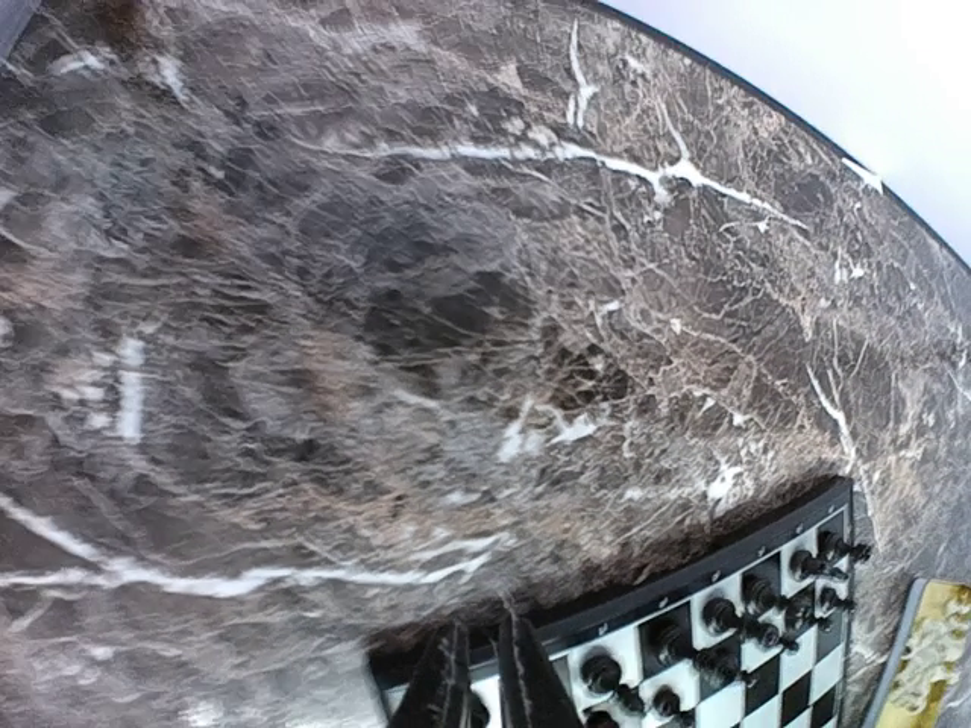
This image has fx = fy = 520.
sideways alignment to the black chessmen at pixel (804,564):
0.177 m right
the black chessmen at pixel (804,564) depth:
0.228 m
